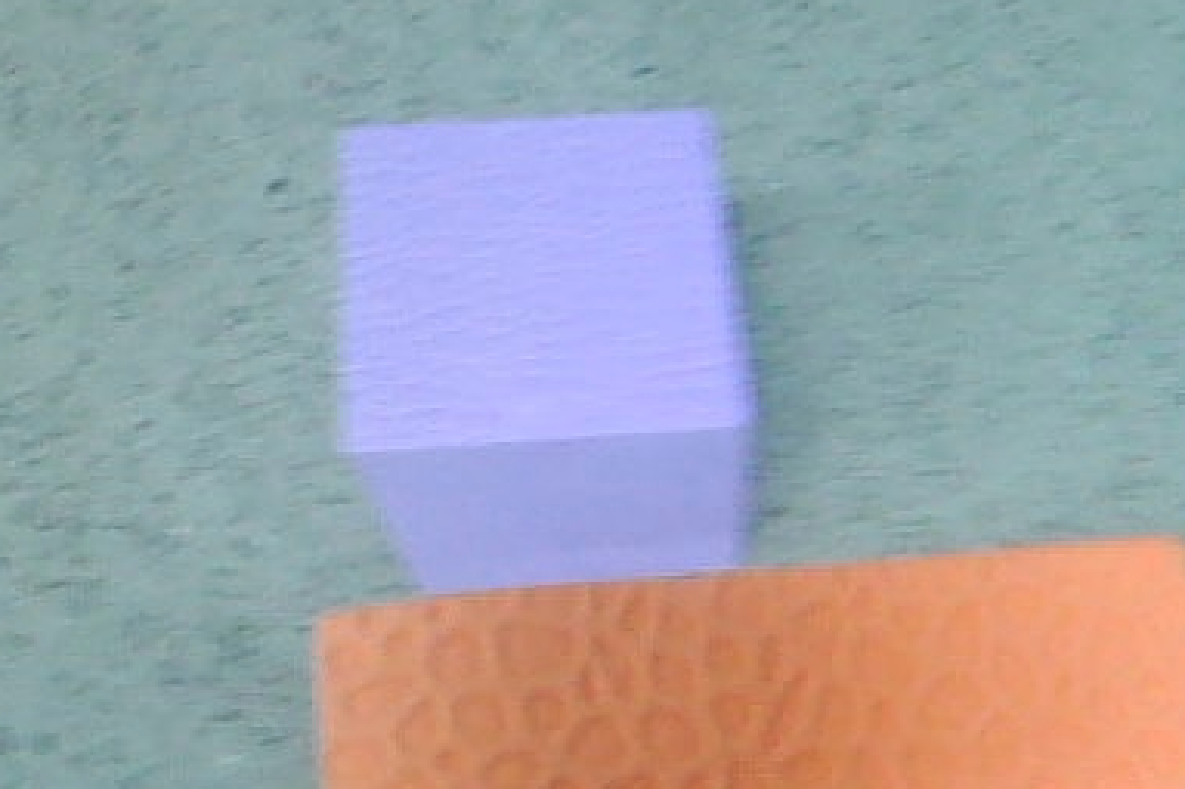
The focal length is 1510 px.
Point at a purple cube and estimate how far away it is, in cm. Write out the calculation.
Location: (546, 351)
Endpoints: (344, 362), (742, 343)
Size in pixels = sqrt((742 - 344)^2 + (362 - 343)^2) = 398 px
Actual size ≈ 6.0 cm
Distance = focal length * actual size / size in pixels = 1510 * 6.0 / 398 = 22.8 cm
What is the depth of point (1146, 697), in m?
0.10
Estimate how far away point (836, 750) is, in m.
0.10
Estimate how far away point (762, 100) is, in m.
0.33
